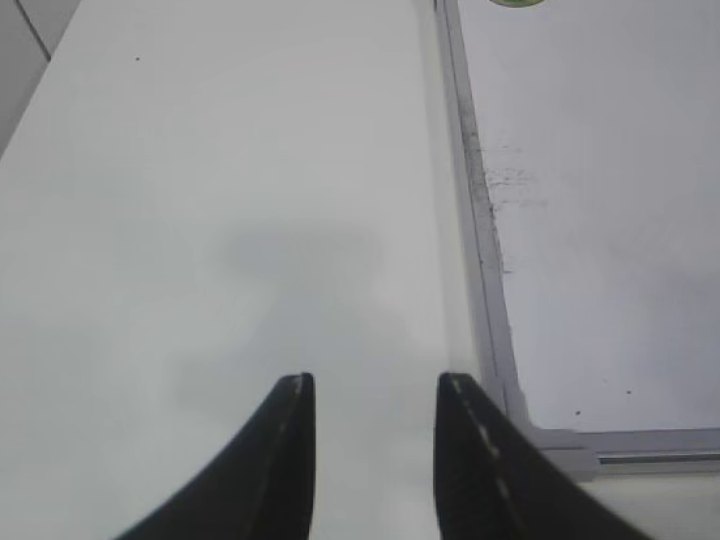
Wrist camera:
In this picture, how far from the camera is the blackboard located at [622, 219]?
roughly 378 millimeters

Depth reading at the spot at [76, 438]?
roughly 340 millimeters

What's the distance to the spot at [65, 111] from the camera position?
roughly 508 millimeters

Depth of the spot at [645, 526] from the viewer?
roughly 291 millimeters

